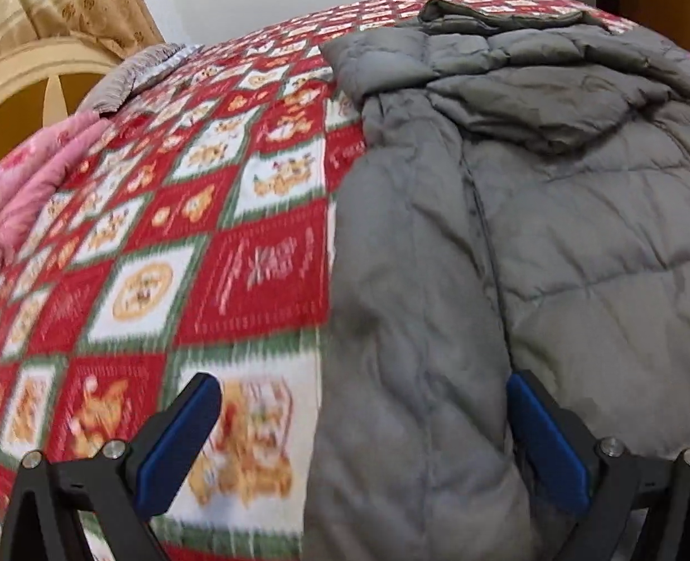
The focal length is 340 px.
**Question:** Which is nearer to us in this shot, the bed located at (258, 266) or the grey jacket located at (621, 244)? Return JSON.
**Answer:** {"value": "grey jacket"}

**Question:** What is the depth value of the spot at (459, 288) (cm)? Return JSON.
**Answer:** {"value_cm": 10.6}

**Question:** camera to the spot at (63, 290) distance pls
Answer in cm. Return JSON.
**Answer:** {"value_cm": 23.6}

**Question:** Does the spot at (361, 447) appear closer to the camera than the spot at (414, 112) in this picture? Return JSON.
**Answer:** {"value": true}

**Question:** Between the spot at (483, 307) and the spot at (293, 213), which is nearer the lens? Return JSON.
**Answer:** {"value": "spot at (483, 307)"}

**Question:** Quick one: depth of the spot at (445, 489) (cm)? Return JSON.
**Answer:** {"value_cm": 6.8}

